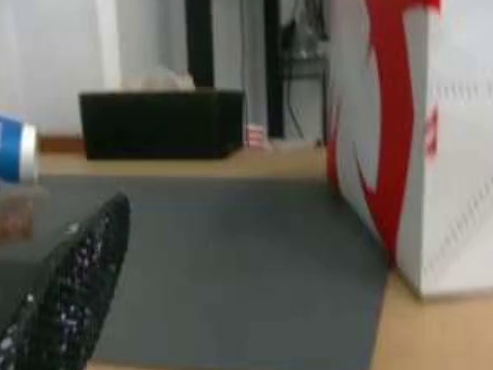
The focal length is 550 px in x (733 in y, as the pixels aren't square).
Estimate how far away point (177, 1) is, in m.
1.11
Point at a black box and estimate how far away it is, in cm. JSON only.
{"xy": [174, 122], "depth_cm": 80.3}
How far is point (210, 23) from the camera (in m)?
1.04
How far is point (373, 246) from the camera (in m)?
0.44
